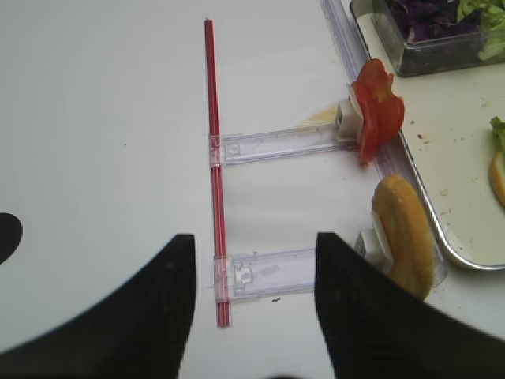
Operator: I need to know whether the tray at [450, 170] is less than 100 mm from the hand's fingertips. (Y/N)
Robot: N
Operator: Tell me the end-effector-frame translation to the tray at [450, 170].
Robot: 188 mm to the right, 64 mm down, 240 mm forward
